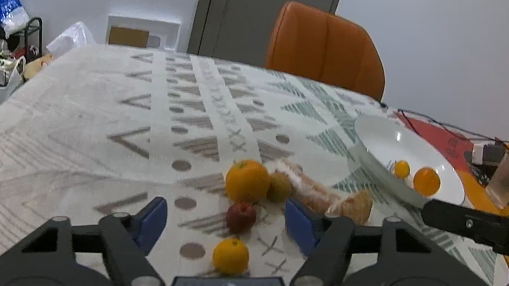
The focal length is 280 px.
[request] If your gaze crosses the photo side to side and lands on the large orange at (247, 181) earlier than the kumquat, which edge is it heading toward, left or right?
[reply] right
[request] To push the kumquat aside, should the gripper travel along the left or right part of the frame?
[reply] right
